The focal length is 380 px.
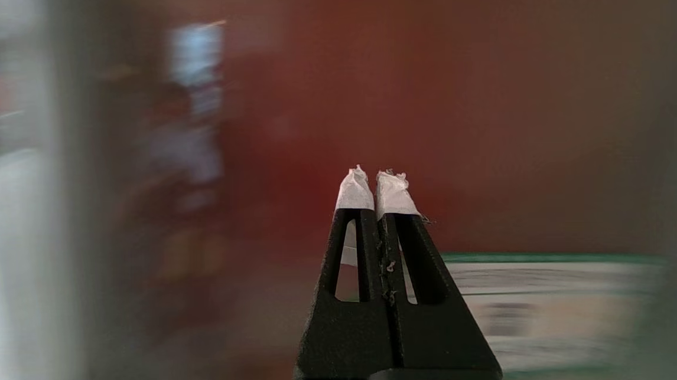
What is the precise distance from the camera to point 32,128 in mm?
262

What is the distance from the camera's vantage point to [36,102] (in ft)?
0.855

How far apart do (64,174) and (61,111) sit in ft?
0.147

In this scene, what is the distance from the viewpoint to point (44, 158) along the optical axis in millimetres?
269

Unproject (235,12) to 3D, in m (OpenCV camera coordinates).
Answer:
(-0.070, -0.120, 0.258)

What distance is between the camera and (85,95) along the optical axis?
266 mm

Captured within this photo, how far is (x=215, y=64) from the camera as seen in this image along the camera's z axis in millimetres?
265

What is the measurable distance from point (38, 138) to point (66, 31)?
3.01 inches

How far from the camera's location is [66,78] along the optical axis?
0.264 metres

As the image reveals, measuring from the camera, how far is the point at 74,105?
268 millimetres

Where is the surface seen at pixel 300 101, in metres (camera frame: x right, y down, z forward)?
(-0.027, -0.062, 0.266)

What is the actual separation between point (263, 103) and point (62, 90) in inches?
5.50

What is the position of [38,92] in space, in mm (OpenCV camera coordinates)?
(-205, -67, 260)

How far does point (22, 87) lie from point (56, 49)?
0.033 meters

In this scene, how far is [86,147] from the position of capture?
27.1 centimetres

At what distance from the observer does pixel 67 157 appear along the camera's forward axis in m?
0.272
